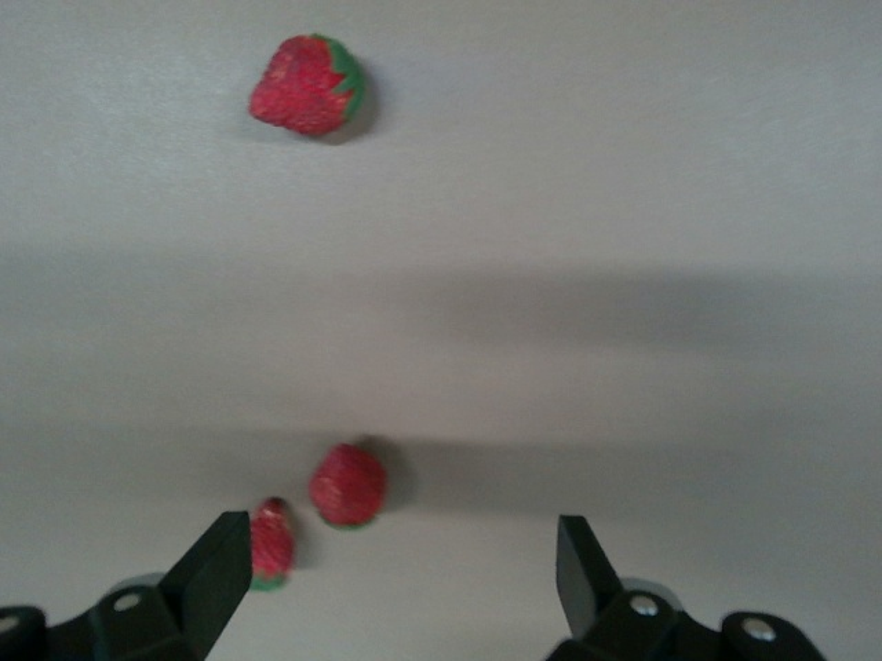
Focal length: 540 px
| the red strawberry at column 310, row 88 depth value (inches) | 6.9 |
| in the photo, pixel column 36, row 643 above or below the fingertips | below |
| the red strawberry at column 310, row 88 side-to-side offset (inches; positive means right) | -1.3 |
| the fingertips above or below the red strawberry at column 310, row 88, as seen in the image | below |
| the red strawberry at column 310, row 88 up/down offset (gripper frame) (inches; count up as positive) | 5.4 |
